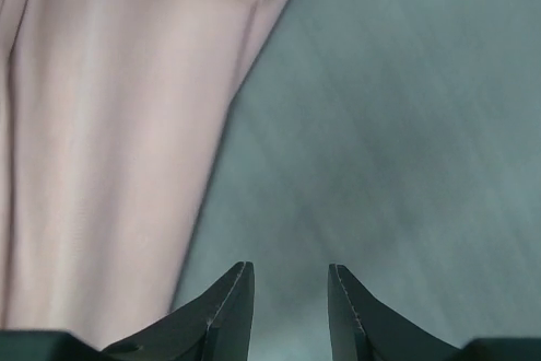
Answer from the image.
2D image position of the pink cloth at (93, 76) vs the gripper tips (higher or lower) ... higher
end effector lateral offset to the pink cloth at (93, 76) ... 8.3 cm to the left
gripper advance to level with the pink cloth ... 8.0 cm
